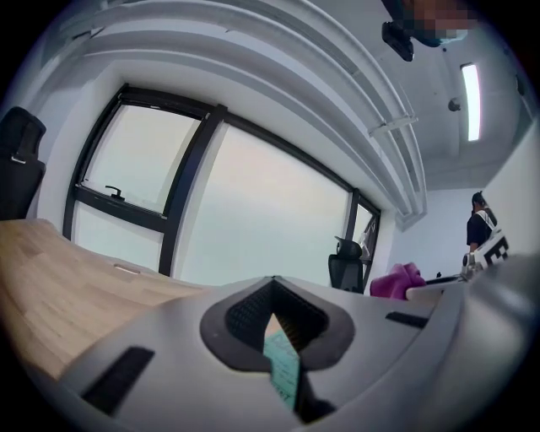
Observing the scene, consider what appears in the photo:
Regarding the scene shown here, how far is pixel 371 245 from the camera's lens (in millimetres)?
1652

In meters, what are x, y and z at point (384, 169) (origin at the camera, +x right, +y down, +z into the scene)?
(1.299, -0.518, 1.116)

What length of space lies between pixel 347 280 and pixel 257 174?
997 mm

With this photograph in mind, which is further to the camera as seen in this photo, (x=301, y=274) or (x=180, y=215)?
(x=301, y=274)

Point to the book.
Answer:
(280, 372)

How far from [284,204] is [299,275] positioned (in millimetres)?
677

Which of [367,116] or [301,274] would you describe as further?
[301,274]

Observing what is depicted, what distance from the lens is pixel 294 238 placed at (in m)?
1.084

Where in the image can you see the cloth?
(396,281)

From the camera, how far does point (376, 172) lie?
1169 mm

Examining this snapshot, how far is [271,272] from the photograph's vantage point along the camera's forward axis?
99.8cm

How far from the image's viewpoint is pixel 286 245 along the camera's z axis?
105.2 centimetres

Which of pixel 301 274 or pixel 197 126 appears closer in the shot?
pixel 197 126

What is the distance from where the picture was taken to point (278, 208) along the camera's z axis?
3.355 ft

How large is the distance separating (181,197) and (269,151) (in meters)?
0.738

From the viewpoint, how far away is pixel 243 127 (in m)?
0.853

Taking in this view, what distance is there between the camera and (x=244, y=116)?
80.0 centimetres

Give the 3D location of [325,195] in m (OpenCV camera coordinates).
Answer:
(0.566, -0.199, 1.238)

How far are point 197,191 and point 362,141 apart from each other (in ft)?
4.632
